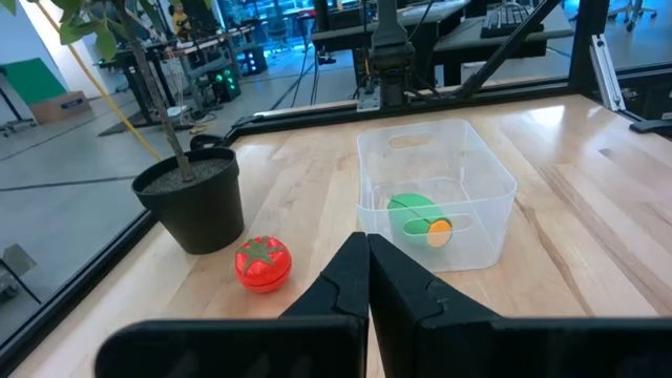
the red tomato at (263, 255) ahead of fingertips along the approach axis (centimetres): 18.6
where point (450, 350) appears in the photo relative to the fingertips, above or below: below
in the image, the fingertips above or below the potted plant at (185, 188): below
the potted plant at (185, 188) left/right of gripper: left
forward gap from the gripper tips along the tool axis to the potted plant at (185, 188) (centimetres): 23.4
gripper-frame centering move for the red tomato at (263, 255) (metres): 0.083 to the left; 0.111 down
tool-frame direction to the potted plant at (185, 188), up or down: down
